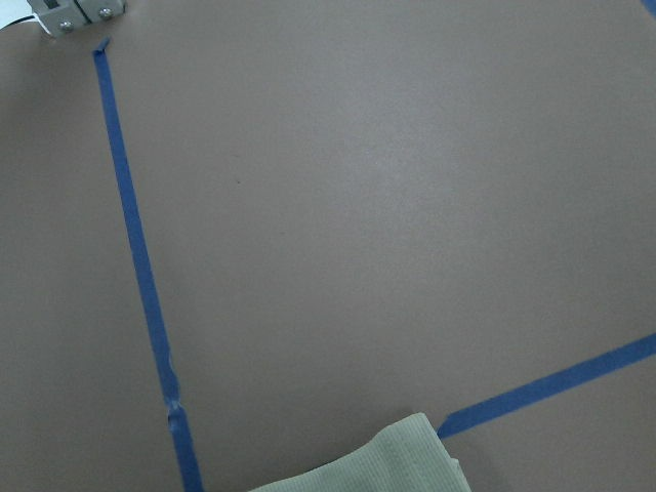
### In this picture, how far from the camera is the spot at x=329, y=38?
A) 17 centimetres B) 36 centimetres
B) 36 centimetres

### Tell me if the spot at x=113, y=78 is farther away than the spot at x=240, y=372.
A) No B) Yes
B) Yes

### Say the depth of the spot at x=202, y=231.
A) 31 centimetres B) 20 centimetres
A) 31 centimetres

